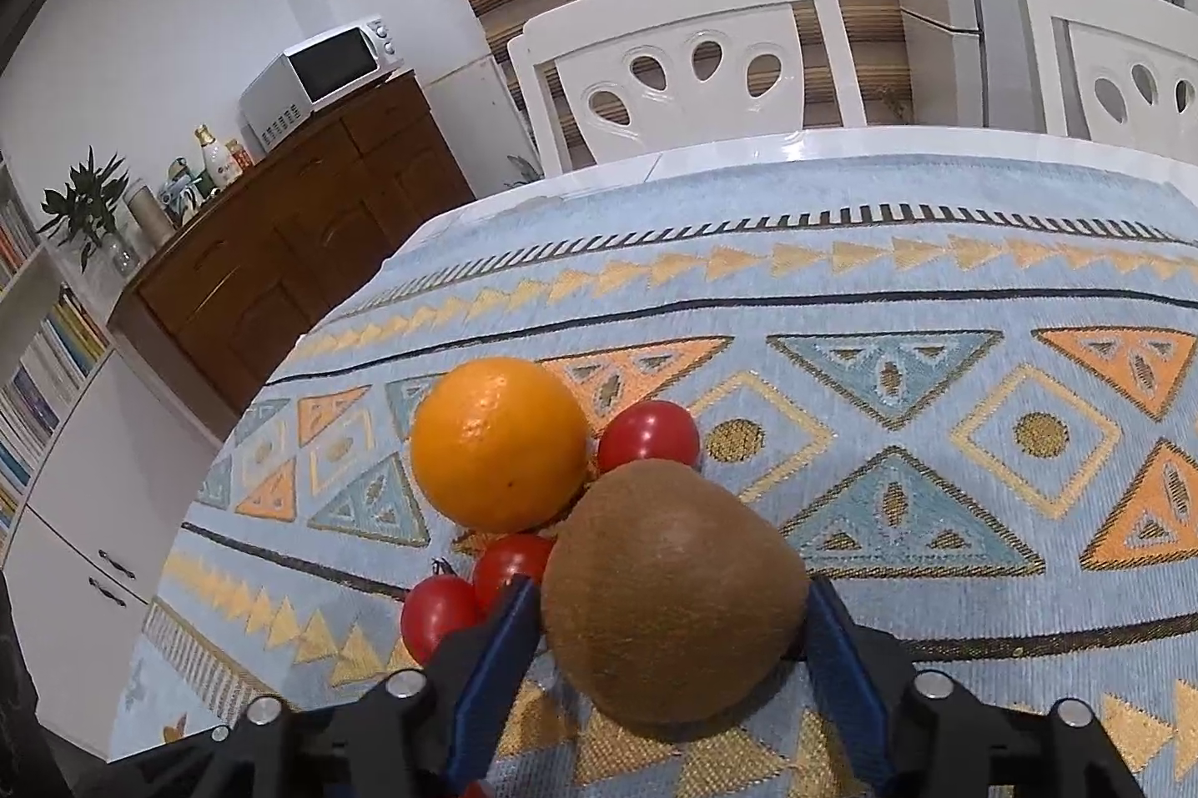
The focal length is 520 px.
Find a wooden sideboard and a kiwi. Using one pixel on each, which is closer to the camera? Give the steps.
Wooden sideboard: pixel (308, 226), depth: about 96.7 cm
Kiwi: pixel (674, 599), depth: about 9.4 cm
Depths: 9.4 < 96.7
Closer: kiwi
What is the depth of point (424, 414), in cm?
14.4
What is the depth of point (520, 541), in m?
0.136
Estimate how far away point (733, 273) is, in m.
0.209
